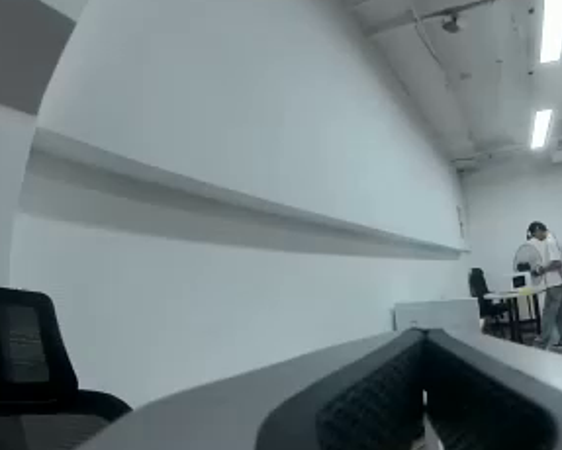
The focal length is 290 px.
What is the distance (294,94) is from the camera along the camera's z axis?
1.29 metres

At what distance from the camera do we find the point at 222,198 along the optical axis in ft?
3.62

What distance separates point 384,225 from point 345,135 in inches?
25.26

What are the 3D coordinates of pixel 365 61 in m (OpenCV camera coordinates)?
(0.541, -1.214, 1.943)

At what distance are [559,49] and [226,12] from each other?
2.39 meters

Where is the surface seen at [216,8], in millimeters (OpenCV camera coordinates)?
(-294, -752, 977)

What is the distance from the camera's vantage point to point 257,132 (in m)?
1.10

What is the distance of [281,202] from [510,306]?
11.984 ft

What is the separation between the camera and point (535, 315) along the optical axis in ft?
9.81

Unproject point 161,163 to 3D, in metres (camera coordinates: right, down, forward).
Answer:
(-0.323, -0.154, 0.827)

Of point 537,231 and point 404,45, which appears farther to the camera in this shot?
point 537,231

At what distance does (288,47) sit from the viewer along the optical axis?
1.27 m

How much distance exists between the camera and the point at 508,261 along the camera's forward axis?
3.98 m

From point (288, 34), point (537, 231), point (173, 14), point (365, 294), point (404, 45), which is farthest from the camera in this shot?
point (537, 231)

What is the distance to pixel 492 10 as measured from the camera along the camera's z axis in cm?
165.7

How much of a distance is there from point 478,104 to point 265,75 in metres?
3.20

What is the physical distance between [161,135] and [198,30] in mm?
401

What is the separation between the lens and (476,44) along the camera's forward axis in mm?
2055

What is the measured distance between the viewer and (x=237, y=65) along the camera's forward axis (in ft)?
3.44

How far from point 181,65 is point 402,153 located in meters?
1.94

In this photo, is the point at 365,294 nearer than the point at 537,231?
Yes

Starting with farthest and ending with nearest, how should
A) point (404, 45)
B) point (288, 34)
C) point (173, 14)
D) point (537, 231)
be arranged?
1. point (537, 231)
2. point (404, 45)
3. point (288, 34)
4. point (173, 14)

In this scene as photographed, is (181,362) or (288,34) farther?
(288,34)
